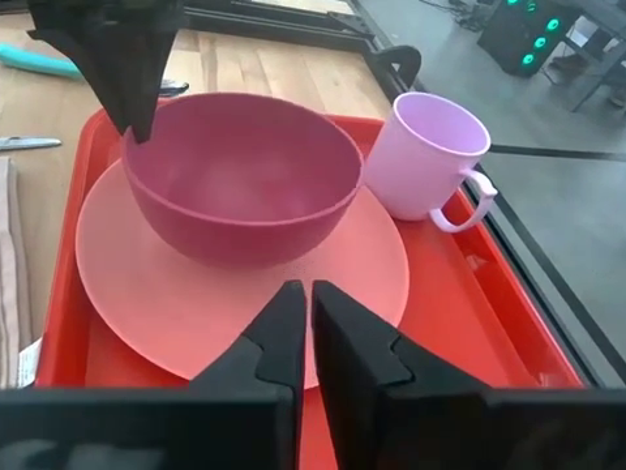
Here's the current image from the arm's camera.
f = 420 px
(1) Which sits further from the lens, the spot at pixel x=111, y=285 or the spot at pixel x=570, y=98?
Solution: The spot at pixel x=570, y=98
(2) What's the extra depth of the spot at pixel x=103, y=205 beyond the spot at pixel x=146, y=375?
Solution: 50 mm
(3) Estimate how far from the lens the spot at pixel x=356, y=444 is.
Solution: 71 mm
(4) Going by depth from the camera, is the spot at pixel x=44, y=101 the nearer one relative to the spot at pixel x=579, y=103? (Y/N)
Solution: Y
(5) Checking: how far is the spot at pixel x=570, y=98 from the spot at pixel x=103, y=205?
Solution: 3617 mm
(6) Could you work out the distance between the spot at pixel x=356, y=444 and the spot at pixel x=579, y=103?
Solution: 3708 mm
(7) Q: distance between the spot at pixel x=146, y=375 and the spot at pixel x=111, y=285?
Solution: 61 mm
